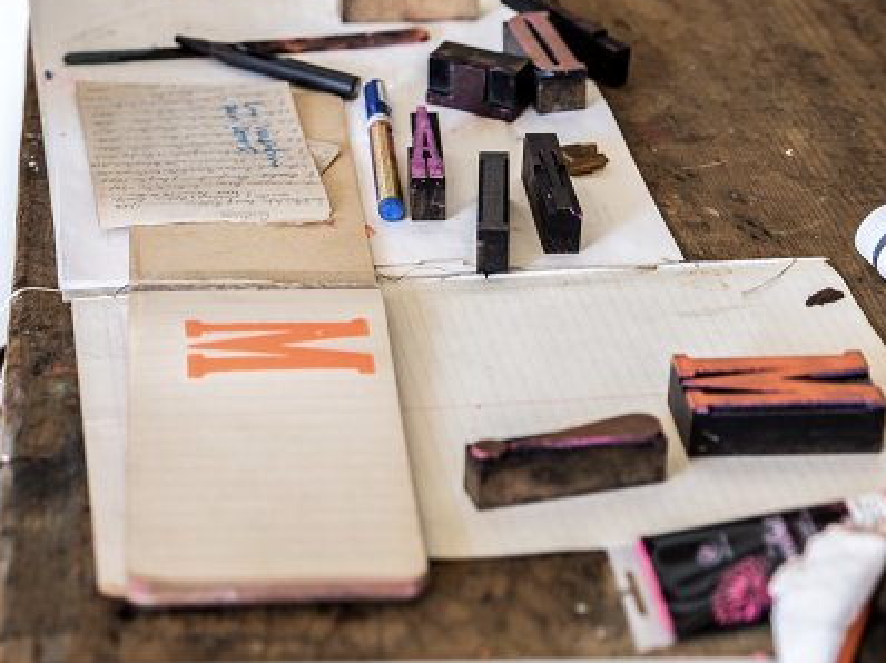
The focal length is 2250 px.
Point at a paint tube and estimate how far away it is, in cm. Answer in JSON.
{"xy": [746, 563], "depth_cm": 96.3}
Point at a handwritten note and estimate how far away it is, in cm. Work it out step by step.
Location: (199, 154)
Endpoints: (83, 139), (317, 170)
Size in the image = √((317 - 83)² + (170 - 139)²) = 236 px
Real size ≈ 12.9 cm
Distance from the camera = focal length · real size / size in the image = 2250 · 12.9 / 236 = 123.0 cm
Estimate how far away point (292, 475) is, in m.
1.012
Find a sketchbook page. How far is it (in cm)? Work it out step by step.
Location: (299, 14)
Endpoints: (36, 36), (637, 174)
Size in the image = √((637 - 36)² + (174 - 36)²) = 617 px
Real size ≈ 37.7 cm
Distance from the camera = focal length · real size / size in the image = 2250 · 37.7 / 617 = 137.5 cm
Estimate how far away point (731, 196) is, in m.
1.213
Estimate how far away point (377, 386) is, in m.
1.059
